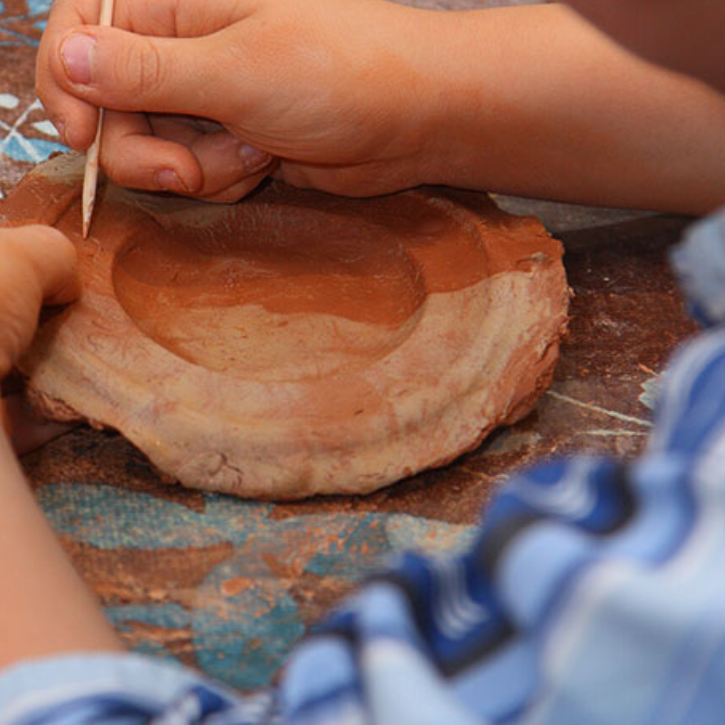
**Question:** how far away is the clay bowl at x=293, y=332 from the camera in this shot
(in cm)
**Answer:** By my estimate, the clay bowl at x=293, y=332 is 42.1 centimetres from the camera.

